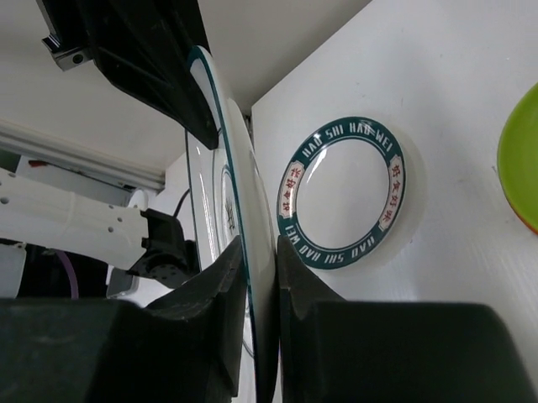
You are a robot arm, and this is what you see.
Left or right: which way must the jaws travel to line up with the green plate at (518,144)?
right
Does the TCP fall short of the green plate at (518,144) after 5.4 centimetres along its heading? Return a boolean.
true
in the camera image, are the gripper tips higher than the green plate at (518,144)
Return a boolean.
false
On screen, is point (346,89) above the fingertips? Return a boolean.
true
